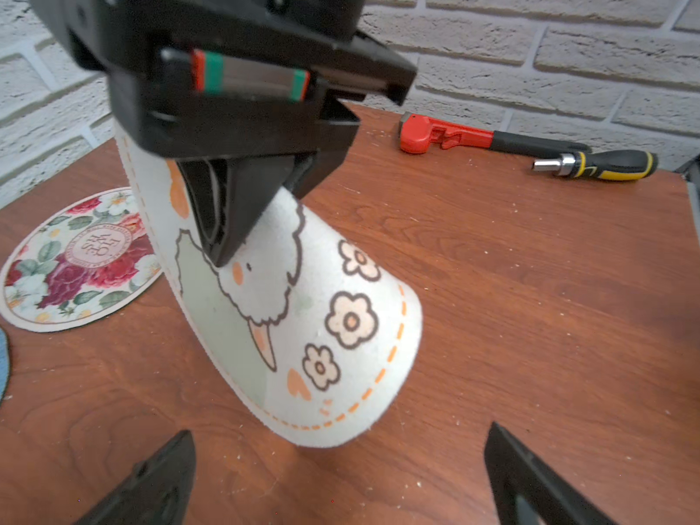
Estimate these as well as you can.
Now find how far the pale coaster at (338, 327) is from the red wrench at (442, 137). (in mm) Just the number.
344
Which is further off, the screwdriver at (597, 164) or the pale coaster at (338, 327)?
screwdriver
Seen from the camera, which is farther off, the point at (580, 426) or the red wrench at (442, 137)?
red wrench at (442, 137)
